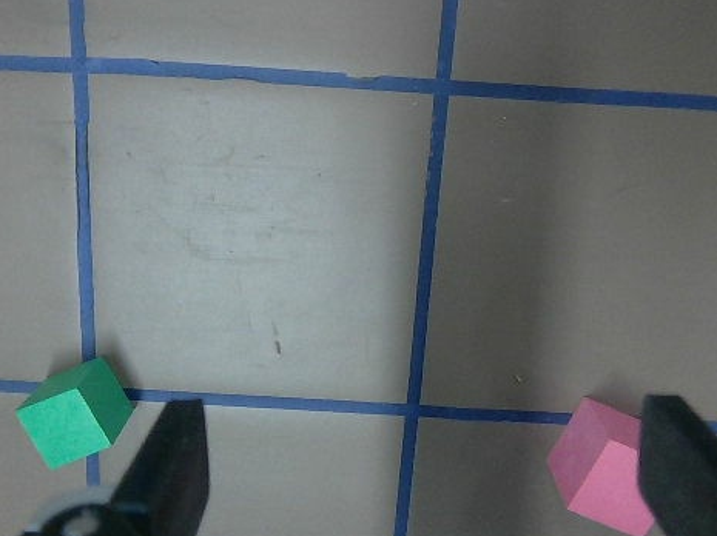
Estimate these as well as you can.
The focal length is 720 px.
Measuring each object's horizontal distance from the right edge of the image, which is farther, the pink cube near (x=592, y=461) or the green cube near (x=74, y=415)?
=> the green cube
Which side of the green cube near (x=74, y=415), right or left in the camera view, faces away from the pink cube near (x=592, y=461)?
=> left
